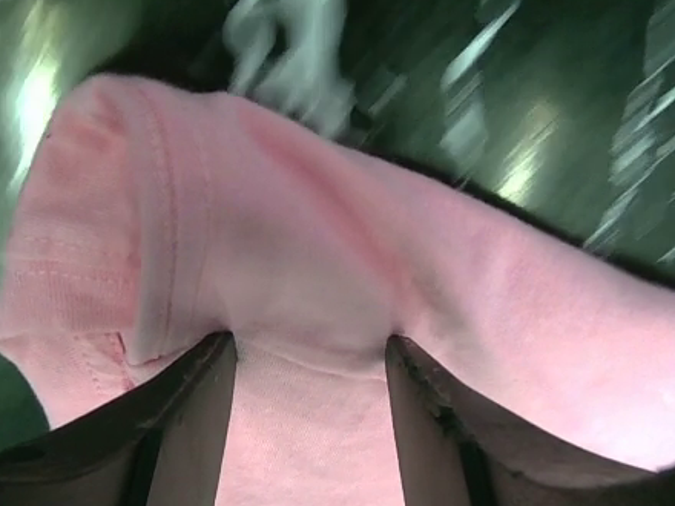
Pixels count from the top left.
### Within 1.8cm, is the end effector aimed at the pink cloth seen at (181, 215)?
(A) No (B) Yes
(A) No

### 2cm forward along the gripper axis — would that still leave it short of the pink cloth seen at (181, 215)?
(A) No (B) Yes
(A) No

